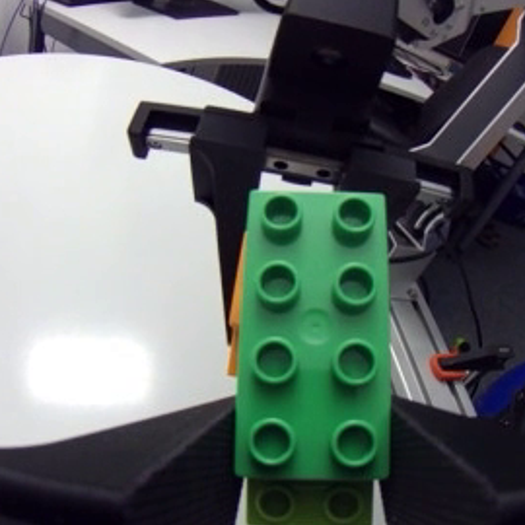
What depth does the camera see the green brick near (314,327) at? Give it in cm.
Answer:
9.3
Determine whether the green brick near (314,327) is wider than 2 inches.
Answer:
no
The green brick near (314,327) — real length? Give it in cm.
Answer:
6.4
